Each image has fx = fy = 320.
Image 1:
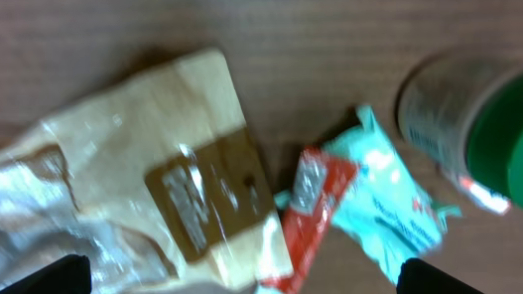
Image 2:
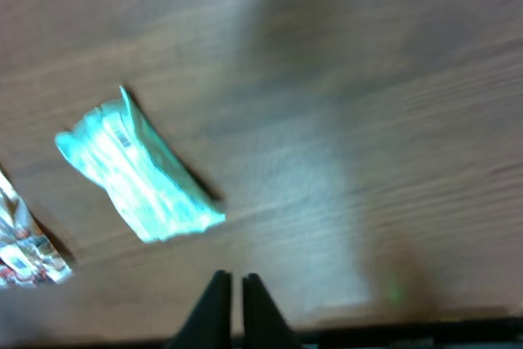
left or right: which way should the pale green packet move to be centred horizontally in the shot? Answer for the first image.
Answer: left
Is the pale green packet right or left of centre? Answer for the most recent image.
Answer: left
